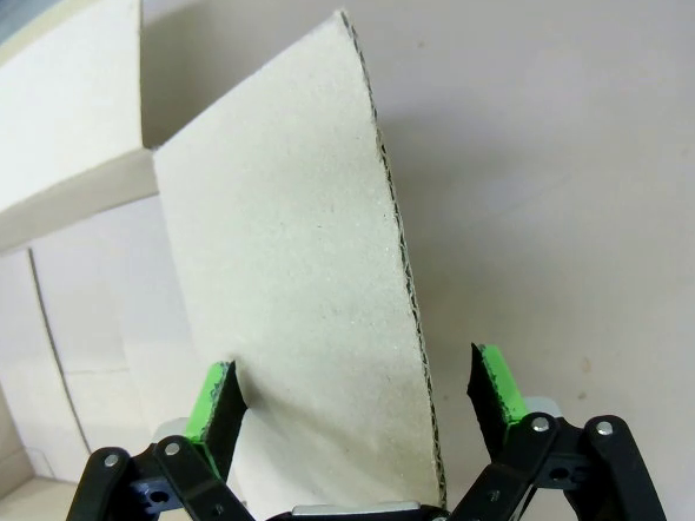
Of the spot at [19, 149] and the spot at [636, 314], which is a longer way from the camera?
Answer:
the spot at [636, 314]
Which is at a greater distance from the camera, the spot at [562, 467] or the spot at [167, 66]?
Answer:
the spot at [167, 66]
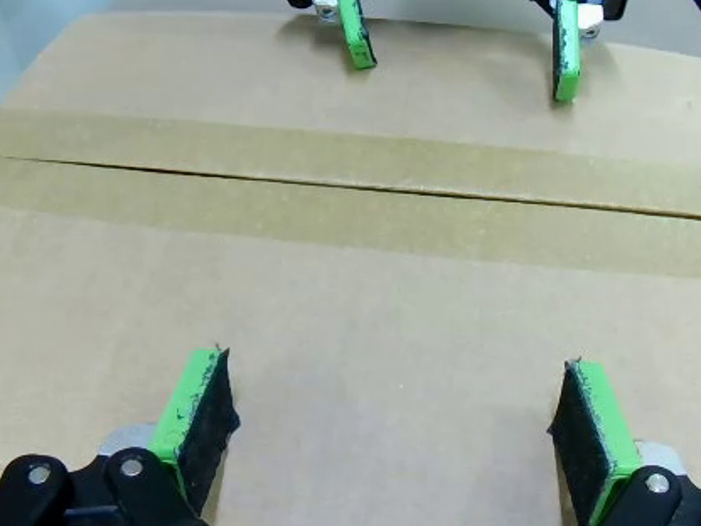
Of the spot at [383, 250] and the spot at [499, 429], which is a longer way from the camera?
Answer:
the spot at [383, 250]
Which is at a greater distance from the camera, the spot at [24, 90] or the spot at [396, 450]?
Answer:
the spot at [24, 90]
